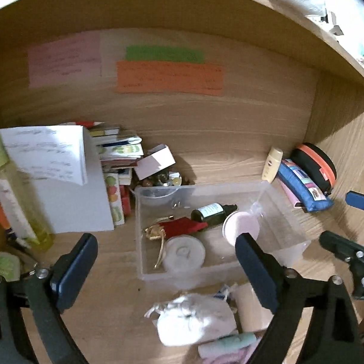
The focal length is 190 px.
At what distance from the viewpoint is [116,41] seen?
240mm

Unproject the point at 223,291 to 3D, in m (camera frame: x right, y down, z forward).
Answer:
(0.064, 0.161, 0.234)

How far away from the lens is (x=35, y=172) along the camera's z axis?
7.24 inches

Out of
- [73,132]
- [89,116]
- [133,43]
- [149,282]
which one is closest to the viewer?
[73,132]

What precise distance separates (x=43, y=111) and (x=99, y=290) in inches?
13.28

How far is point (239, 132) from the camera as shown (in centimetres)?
41.9

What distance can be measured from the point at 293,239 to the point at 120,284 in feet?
0.954

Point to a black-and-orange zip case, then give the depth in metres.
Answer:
(317,164), 0.381 metres

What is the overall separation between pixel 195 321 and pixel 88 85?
384 mm

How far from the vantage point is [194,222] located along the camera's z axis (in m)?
0.307

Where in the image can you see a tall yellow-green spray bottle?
(17, 197)

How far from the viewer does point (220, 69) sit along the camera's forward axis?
1.046 feet

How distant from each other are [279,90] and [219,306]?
1.515 feet

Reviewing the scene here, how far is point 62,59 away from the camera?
22.3 cm

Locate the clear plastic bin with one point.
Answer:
(281, 212)

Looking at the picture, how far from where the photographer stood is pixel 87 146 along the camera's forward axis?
0.204 meters

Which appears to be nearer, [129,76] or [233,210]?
[129,76]

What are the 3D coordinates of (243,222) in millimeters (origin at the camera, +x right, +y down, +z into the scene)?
(101, 65, 283)

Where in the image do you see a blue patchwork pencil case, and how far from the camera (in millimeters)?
(305,185), 383 millimeters

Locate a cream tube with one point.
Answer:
[272,164]

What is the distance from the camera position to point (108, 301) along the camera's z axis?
8.19 inches

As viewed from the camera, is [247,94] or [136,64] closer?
[136,64]

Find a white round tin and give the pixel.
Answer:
[184,254]
